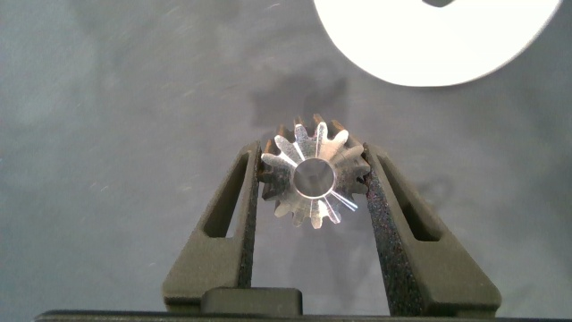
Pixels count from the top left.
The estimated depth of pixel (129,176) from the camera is 20 cm.
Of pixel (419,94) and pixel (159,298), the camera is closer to pixel (419,94).
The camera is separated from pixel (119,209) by 20 cm.
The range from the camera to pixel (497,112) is 19 cm.
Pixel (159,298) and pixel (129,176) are 10 cm apart.
